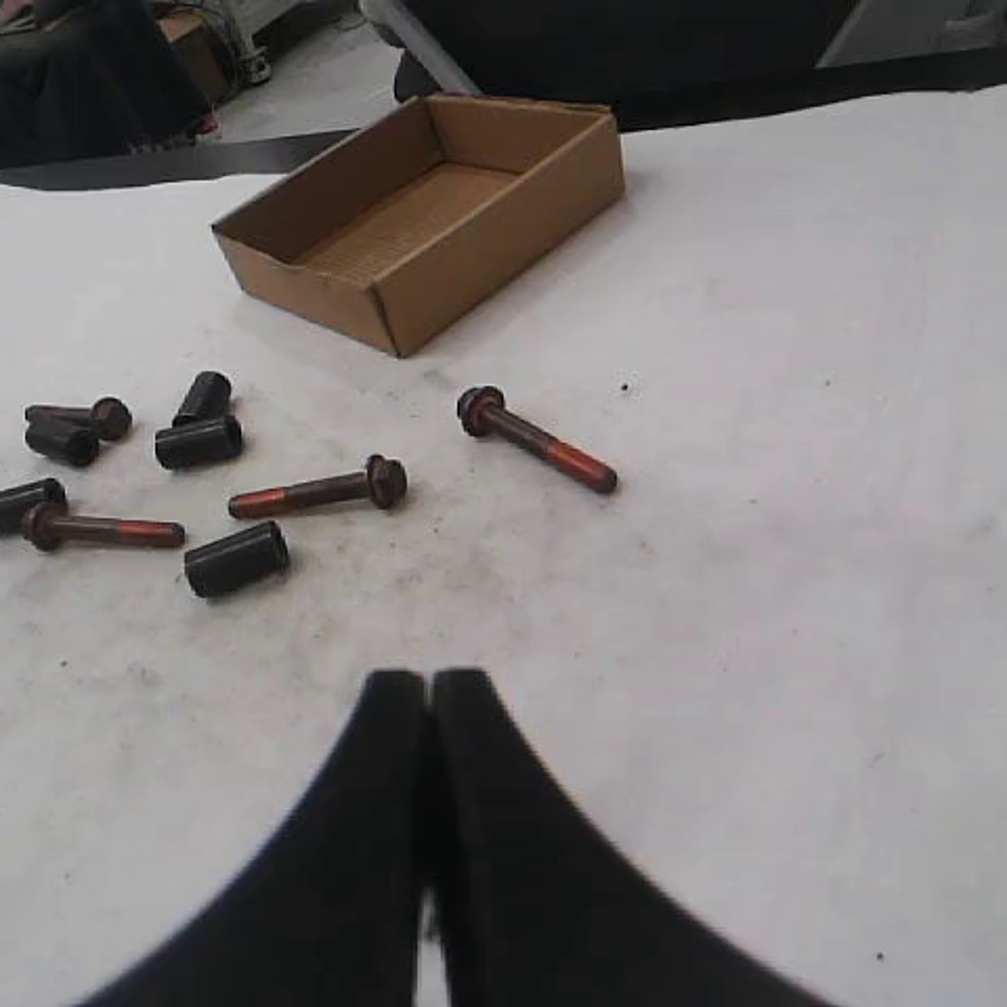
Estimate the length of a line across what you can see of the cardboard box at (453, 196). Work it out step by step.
Physical span ≈ 17.8 cm
Edge pixels: (283, 308), (591, 107)
Span in the image = √((591 - 283)² + (308 - 107)²) = 368 px
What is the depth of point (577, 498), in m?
0.353
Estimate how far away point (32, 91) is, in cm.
230.4
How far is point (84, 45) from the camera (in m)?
2.240
